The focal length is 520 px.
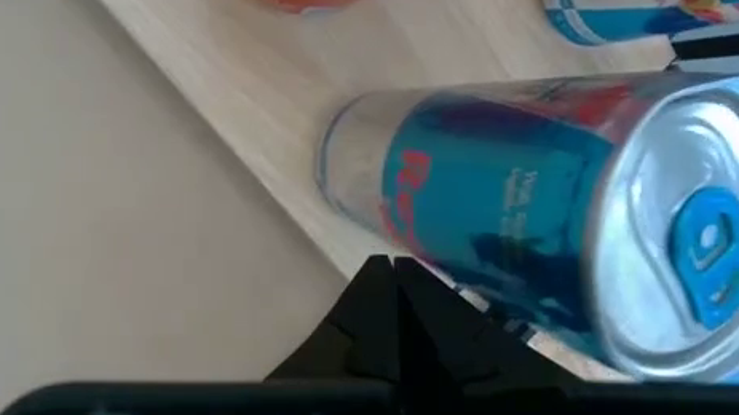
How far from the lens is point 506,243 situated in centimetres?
9.5

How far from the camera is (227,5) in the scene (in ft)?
0.571

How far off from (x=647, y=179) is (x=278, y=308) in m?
0.172

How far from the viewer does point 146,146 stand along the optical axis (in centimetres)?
19.2

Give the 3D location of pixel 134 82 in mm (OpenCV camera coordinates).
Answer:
(-87, -46, 186)

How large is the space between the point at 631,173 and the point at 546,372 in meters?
0.035

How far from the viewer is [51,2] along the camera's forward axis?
0.170 meters

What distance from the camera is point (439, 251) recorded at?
0.117 metres

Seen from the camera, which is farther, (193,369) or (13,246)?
(193,369)

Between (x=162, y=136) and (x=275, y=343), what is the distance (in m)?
0.100

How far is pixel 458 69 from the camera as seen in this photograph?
8.49 inches

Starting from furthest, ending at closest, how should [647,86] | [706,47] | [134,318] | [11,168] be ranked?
[706,47]
[134,318]
[11,168]
[647,86]

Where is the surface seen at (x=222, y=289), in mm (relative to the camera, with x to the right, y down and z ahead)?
(-61, 34, 213)

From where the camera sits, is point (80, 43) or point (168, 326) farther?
point (168, 326)

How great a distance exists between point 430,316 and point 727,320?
0.179ft

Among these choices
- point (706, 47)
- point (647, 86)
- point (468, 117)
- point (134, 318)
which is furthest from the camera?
point (706, 47)

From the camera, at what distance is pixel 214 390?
0.115 ft

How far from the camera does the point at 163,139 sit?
0.635ft

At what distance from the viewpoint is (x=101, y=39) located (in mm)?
179

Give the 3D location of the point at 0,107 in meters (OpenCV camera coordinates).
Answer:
(-0.127, -0.034, 0.170)

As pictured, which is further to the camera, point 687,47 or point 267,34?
point 687,47

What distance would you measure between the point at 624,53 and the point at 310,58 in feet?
0.513

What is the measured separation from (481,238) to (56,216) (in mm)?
159
